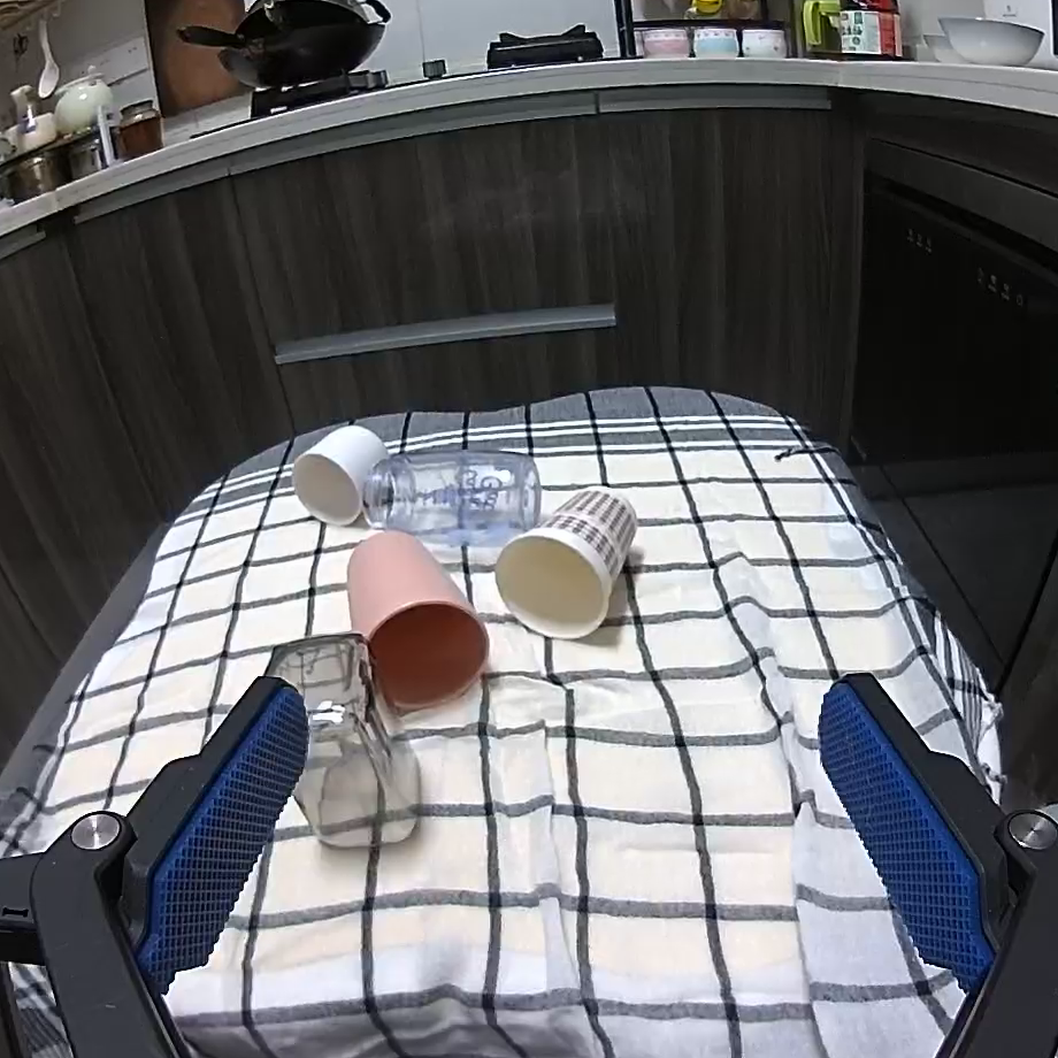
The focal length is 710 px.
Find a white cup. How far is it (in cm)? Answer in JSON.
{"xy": [554, 574], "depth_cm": 42.8}
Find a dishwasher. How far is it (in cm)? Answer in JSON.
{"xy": [989, 283], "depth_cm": 65.6}
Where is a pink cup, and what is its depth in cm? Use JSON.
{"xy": [427, 642], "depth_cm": 40.7}
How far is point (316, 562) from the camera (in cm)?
53.1
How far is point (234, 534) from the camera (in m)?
0.579
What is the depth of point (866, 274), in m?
1.019
